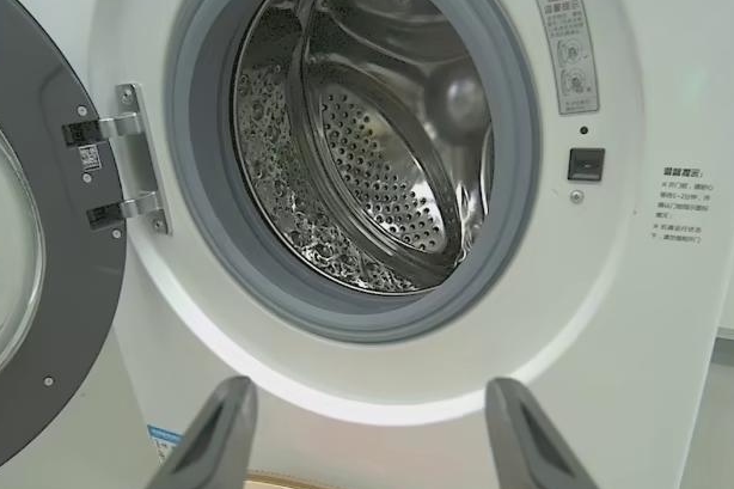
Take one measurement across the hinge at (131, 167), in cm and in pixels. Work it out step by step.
Real span ≈ 10.2 cm
Endpoints: (116, 92), (142, 216)
Span in pixels = √((142 − 116)² + (216 − 92)²) = 127 px
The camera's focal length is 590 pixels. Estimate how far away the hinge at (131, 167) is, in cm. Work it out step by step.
Distance = focal length × real span ÷ span in pixels = 590 × 10.2 ÷ 127 = 47.4 cm
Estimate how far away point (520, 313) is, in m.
0.414
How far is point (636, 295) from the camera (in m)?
0.353
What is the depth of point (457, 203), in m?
0.751
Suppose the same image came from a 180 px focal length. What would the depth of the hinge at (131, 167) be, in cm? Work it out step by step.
Distance = focal length × real span ÷ span in pixels = 180 × 10.2 ÷ 127 = 14.5 cm
